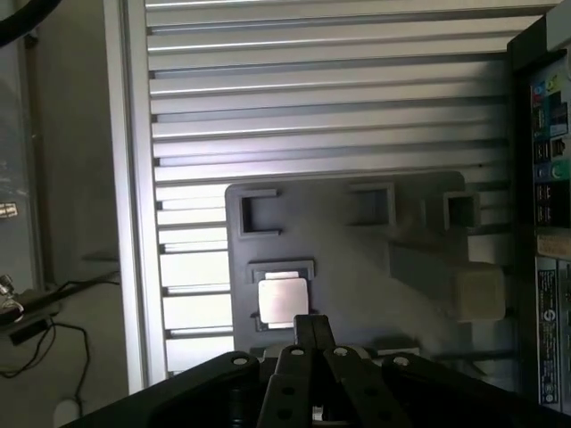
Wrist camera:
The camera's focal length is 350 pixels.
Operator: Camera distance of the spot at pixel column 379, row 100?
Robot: Close to 31.7 centimetres.
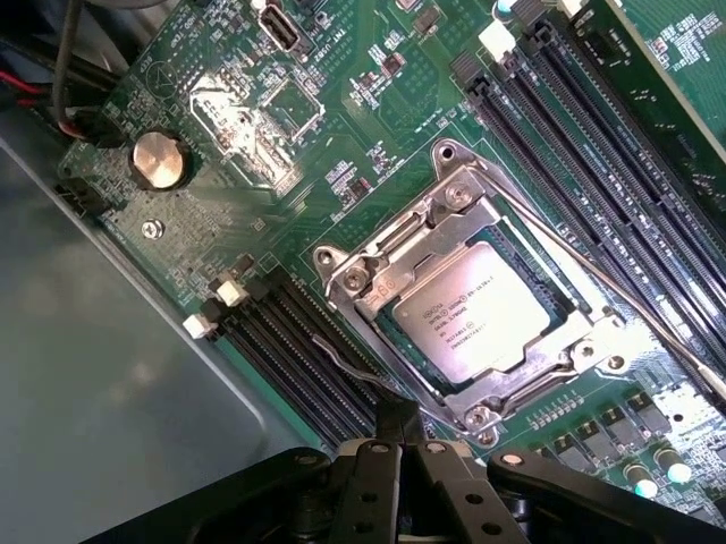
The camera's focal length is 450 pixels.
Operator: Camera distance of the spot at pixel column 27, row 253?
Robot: Close to 15.5 centimetres.
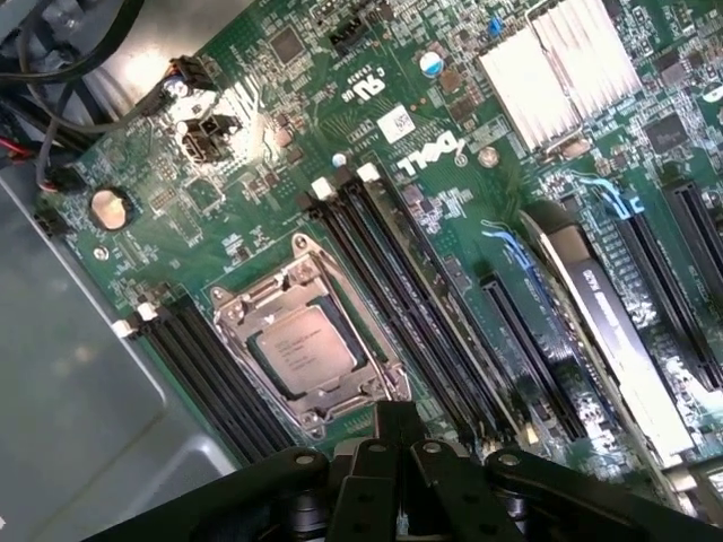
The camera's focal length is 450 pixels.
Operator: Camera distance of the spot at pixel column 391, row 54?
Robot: Close to 18.3 centimetres.
